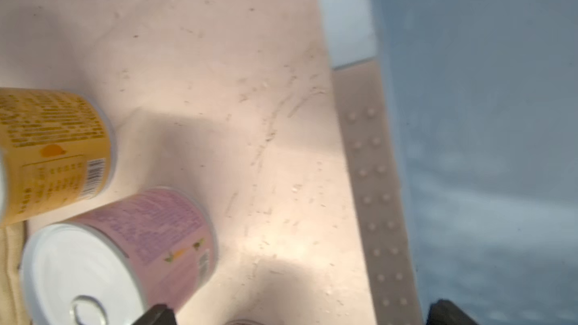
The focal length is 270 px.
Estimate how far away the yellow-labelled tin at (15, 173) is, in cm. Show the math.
Actual span ≈ 7.0 cm
Endpoints: (15, 88), (15, 222)
Span in pixels = 222 - 88 = 134 px
Distance from the camera = focal length × actual span / span in pixels = 270 × 7.0 / 134 = 14.1 cm
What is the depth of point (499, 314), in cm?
14.2
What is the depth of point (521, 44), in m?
0.121
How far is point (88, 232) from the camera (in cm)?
12.5
